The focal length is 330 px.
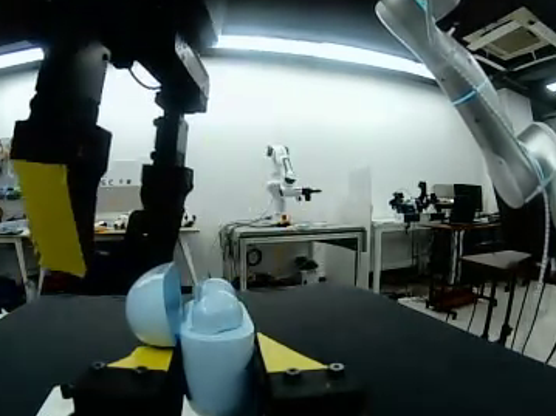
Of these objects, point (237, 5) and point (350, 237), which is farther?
point (237, 5)

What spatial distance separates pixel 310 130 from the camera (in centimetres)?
332.8

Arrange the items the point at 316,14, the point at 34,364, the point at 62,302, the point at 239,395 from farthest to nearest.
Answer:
the point at 316,14 → the point at 62,302 → the point at 34,364 → the point at 239,395

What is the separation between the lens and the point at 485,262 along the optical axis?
880mm

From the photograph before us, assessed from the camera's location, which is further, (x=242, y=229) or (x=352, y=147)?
(x=352, y=147)

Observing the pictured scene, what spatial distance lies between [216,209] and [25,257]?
190.8 cm

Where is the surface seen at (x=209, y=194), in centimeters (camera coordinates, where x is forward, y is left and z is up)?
(301.2, 63.5, 13.2)

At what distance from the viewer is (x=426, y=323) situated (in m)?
0.440

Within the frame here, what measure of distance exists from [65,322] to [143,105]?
2.914 meters

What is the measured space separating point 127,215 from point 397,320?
277.0 cm

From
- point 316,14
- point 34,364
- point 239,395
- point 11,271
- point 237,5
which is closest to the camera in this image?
point 239,395

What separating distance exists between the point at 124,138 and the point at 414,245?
3.291 metres

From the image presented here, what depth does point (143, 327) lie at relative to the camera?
0.086m

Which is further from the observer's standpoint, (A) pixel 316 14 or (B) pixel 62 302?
(A) pixel 316 14

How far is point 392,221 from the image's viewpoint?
3012 millimetres

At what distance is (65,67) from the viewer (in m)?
0.077

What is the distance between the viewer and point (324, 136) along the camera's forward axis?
336.4 centimetres

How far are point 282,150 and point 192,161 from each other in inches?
33.61

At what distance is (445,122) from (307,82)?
1999 mm

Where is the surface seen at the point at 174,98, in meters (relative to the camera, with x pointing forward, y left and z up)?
(0.172, 0.057, 0.063)

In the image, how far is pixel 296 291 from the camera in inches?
25.87

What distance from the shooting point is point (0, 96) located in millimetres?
2425

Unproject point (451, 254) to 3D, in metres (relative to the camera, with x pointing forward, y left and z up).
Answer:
(3.146, -1.887, -0.477)
